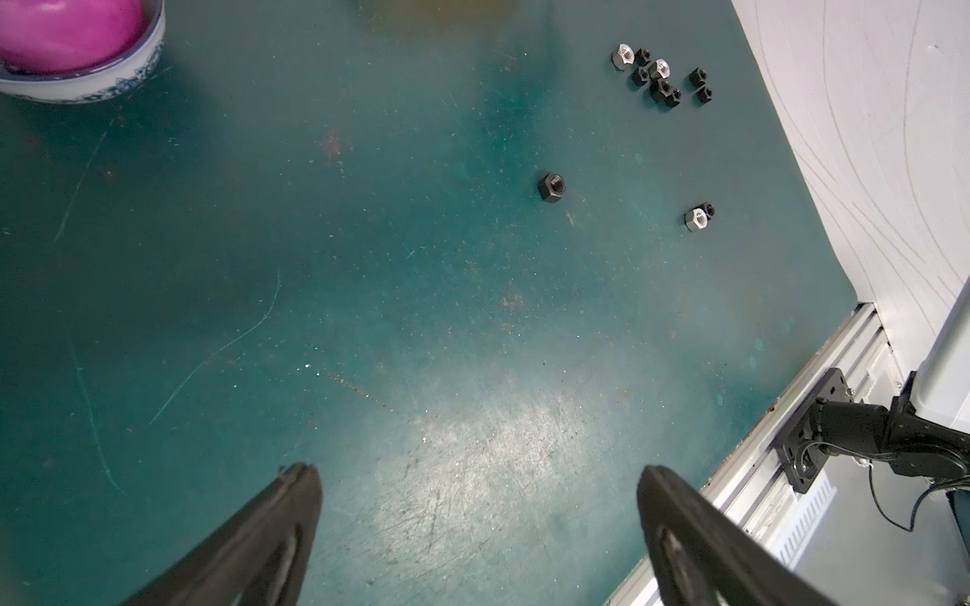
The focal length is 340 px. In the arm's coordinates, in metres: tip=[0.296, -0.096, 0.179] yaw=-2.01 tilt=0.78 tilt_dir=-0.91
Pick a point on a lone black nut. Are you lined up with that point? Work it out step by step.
Lone black nut: at (551, 188)
Going straight down, the gripper lands at: (385, 415)
Error right in the picture ≈ 0.144 m
Error up in the picture ≈ 0.192 m
Picture right, in the arm's axes = (cos(yaw), sin(yaw)) = (cos(-2.01), sin(-2.01)) = (-0.425, -0.905)
Picture up, in the arm's axes = (-sin(yaw), cos(yaw)) = (0.905, -0.425)
Move = error right * picture right + error up * picture up = 0.144 * (-0.425, -0.905) + 0.192 * (0.905, -0.425) = (0.113, -0.212) m
New position = tip + move = (0.296, -0.096) + (0.113, -0.212) = (0.409, -0.308) m
Distance to move = sqrt(0.113^2 + (-0.212)^2) = 0.240 m
Lined up (within 0.02 m)? 0.240 >= 0.02, so no
